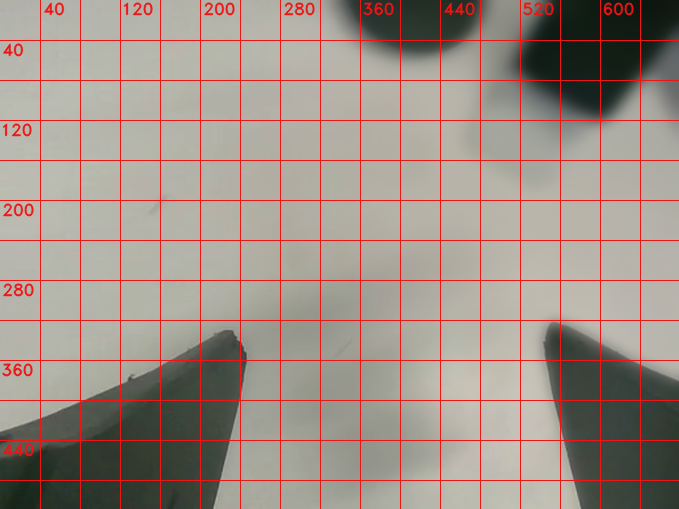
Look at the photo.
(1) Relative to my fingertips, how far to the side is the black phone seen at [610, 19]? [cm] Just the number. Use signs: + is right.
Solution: 12.5
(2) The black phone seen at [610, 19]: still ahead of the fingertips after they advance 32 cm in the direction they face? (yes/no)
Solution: no
